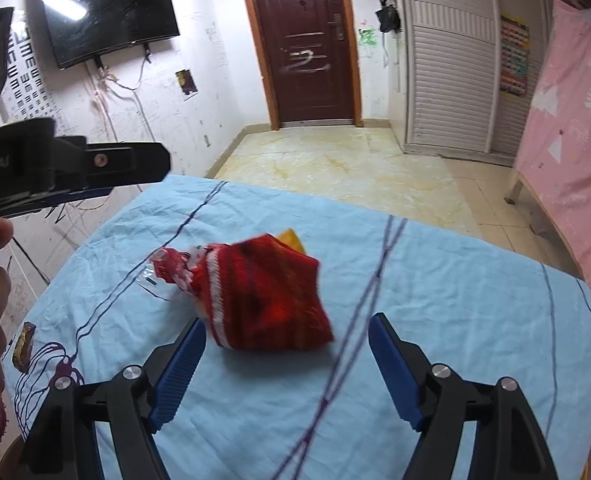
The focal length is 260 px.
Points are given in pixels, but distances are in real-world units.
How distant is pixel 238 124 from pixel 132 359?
2578mm

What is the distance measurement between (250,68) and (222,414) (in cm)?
262.3

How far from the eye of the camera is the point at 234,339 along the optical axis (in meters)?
0.142

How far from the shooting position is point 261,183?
69.64 inches

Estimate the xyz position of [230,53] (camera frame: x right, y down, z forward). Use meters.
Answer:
(-0.589, -1.762, 1.934)

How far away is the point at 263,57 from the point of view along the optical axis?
1960 mm

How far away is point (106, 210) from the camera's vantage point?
935 millimetres

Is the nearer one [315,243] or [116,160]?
[116,160]

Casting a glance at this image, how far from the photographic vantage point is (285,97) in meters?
2.282

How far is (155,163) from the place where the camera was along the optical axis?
0.101 m

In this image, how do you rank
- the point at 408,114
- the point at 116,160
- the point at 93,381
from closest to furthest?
1. the point at 116,160
2. the point at 93,381
3. the point at 408,114

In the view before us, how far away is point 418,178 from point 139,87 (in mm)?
1794

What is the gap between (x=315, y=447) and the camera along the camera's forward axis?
0.358ft

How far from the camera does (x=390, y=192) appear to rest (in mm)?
1526

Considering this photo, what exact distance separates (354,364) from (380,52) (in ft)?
8.192

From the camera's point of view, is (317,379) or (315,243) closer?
(317,379)

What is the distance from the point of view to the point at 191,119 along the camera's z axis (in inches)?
61.60

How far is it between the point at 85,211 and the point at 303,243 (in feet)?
3.469

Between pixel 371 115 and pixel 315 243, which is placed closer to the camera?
pixel 315 243

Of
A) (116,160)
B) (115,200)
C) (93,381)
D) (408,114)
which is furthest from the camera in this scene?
(408,114)

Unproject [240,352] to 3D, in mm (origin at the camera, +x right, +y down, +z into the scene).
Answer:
(-36, 74, 157)

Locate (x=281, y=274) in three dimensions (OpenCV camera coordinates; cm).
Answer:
(-0.8, 1.9, 14.8)

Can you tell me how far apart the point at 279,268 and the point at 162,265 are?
0.292ft
